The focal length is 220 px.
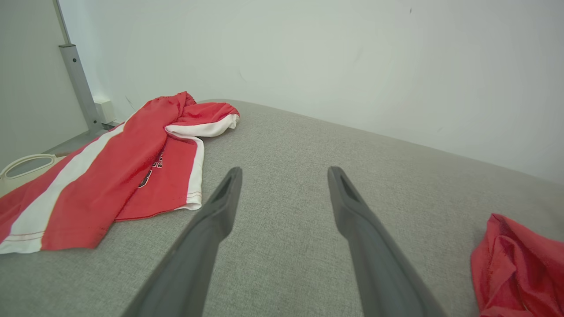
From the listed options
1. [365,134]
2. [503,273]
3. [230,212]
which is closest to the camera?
[230,212]

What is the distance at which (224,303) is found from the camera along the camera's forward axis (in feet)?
0.546

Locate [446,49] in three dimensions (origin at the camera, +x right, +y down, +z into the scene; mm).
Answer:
(385, -281, 490)

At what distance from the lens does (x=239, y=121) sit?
1.334 ft

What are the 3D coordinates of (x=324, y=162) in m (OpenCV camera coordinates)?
(0.062, -0.008, 0.316)

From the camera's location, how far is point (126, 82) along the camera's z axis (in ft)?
2.531

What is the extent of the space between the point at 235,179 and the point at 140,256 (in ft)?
0.504

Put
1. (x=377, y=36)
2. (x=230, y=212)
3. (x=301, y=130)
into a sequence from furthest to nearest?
(x=377, y=36) > (x=301, y=130) > (x=230, y=212)

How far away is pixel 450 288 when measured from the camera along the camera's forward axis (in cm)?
18.9

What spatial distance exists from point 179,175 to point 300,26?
0.504 meters

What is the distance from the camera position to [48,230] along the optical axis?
184 mm

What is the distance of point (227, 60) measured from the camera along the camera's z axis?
0.637 meters

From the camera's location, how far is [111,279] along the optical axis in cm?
16.8

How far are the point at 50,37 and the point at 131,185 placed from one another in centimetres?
79.3

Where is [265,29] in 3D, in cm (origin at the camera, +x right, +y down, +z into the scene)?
(-4.7, -37.4, 57.1)

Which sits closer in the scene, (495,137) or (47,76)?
(495,137)

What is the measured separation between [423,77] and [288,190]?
50.8cm

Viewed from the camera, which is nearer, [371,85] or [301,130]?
[301,130]

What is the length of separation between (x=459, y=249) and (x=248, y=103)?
46.5 cm

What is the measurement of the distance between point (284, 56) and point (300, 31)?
7.2 centimetres

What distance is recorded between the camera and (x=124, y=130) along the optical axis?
0.311 meters

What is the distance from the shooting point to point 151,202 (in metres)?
0.223

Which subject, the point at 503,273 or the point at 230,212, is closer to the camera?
the point at 230,212
